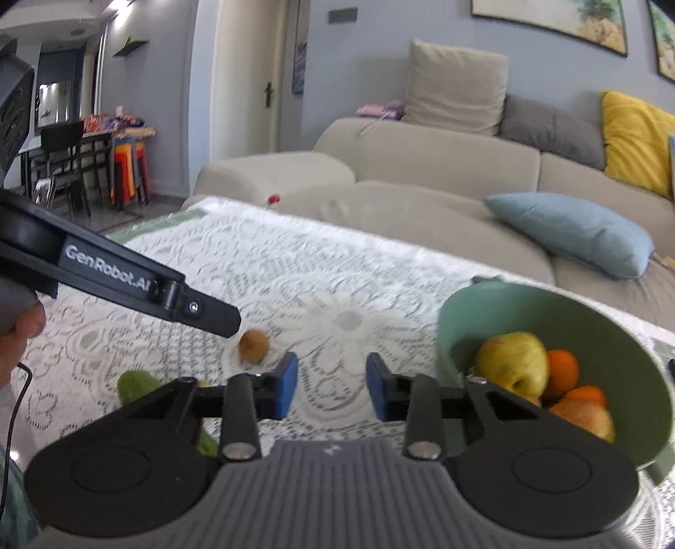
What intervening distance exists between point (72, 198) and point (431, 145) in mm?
3231

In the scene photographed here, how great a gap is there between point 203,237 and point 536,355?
52.3 cm

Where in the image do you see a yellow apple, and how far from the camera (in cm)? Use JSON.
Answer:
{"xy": [512, 362], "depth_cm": 19.3}

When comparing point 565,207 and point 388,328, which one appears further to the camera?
point 565,207

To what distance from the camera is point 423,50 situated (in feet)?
3.439

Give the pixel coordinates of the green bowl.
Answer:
(622, 373)

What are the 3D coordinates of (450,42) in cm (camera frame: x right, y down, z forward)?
(54.3, -111.7, 106.7)

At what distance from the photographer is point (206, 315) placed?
0.476 ft

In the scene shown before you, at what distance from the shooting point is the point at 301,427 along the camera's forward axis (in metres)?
0.205

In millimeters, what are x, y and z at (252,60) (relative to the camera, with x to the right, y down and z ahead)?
(-721, -2014, 2256)

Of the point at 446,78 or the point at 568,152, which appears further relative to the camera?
the point at 446,78

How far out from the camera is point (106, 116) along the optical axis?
92.78 inches

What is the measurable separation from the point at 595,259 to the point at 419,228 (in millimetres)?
415

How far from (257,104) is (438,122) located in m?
2.071

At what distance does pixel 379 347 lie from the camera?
292mm

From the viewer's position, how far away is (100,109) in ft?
8.453

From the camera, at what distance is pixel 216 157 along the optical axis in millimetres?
2371

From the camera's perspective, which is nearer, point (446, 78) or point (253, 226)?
point (253, 226)

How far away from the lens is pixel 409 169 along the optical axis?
119.1cm
